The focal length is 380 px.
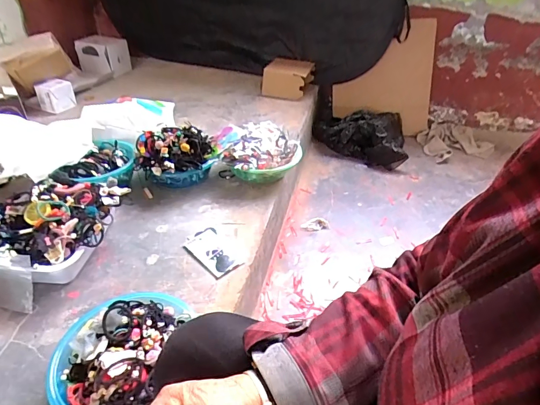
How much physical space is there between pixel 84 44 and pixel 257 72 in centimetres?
85.8

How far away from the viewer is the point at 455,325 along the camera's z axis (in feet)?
0.677

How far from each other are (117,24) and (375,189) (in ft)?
5.628

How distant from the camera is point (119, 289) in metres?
0.771

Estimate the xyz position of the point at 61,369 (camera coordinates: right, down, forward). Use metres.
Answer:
(-0.321, 0.258, 0.585)

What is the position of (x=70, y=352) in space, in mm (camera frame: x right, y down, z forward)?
(-311, 234, 589)

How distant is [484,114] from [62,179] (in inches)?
72.06

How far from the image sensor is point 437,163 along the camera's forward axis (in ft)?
5.163

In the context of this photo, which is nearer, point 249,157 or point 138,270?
point 138,270

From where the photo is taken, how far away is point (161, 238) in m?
0.901

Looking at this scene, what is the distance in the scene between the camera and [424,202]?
1.374 meters

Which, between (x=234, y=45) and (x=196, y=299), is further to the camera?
(x=234, y=45)

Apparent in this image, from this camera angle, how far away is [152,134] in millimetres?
1018

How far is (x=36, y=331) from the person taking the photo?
27.12 inches

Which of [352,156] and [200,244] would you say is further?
[352,156]

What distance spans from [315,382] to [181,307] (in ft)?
1.326

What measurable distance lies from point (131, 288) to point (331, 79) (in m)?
1.536

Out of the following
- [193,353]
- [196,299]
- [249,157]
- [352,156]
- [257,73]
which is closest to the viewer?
[193,353]

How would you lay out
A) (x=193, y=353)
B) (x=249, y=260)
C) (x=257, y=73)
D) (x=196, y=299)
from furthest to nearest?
(x=257, y=73), (x=249, y=260), (x=196, y=299), (x=193, y=353)

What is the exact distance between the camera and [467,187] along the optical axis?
4.695 feet

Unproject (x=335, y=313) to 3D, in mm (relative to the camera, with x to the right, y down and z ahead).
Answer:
(61, 104, 356)

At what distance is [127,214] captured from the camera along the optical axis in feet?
3.152

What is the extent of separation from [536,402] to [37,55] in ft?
5.768
